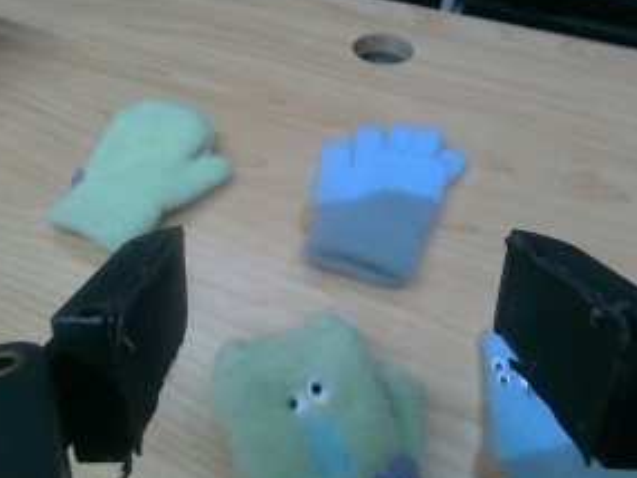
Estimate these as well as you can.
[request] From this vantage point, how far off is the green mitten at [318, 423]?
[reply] 18.7 cm
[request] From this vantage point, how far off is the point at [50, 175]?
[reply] 29.9 cm
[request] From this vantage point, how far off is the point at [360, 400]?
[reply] 19.0 cm
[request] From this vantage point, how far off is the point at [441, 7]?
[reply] 167.4 cm
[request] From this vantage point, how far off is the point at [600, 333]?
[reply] 7.3 cm
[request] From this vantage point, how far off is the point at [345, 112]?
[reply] 34.7 cm
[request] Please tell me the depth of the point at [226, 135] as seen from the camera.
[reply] 32.8 cm
